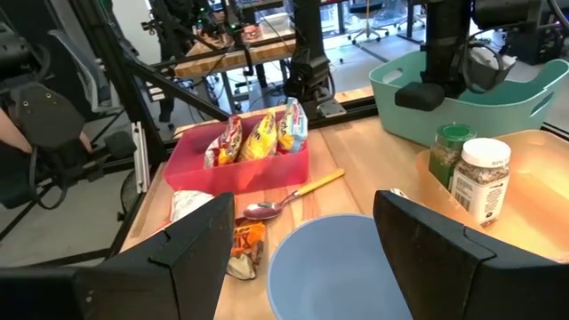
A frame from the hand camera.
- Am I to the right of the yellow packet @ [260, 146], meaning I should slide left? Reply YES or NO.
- YES.
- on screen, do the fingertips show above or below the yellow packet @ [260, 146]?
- Below.
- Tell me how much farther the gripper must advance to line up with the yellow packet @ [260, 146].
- 36.3 centimetres.
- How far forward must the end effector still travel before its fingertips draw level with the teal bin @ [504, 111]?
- 29.0 centimetres.
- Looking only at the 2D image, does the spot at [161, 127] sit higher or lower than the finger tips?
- Higher.
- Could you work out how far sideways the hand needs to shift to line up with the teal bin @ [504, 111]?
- Right: 28.8 centimetres.
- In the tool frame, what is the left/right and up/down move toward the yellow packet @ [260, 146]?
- Left: 5.0 centimetres; down: 9.6 centimetres.
